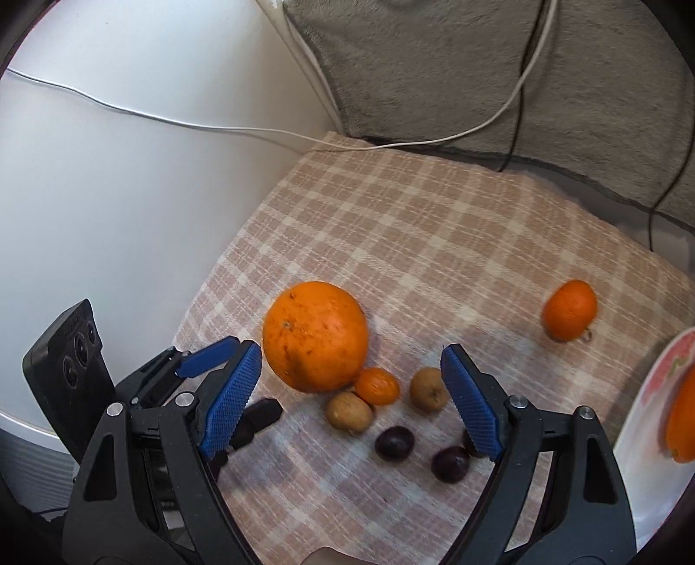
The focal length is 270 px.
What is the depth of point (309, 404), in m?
0.177
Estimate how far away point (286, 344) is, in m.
0.148
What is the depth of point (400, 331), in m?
0.178
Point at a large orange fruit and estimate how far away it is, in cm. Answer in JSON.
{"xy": [315, 326], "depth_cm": 14.6}
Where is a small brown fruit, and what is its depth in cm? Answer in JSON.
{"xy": [428, 391], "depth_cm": 13.7}
